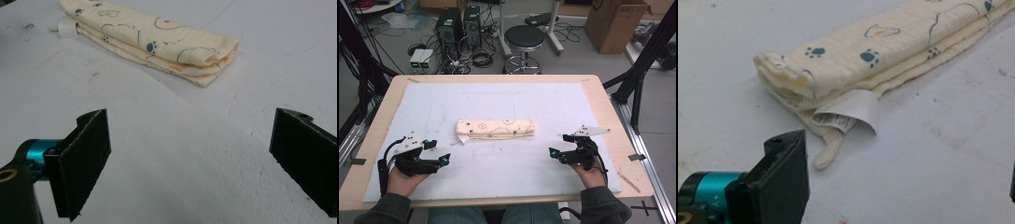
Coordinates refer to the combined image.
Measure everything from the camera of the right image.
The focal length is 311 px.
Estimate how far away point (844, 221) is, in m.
0.170
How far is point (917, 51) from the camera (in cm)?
24.5
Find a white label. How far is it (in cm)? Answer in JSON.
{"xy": [854, 114], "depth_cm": 20.1}
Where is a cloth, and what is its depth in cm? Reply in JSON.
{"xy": [893, 43], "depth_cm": 23.3}
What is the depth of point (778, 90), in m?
0.216
